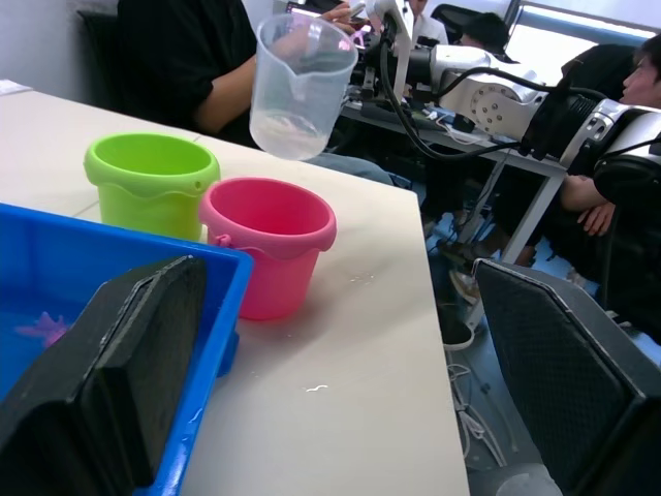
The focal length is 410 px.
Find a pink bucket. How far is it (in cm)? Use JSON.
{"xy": [272, 219], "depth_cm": 38.0}
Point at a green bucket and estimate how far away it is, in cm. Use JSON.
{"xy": [152, 178], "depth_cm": 32.6}
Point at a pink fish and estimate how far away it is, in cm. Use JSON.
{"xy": [46, 330], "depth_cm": 27.0}
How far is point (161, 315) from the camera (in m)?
0.070
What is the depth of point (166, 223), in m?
0.351
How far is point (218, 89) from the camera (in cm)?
94.4
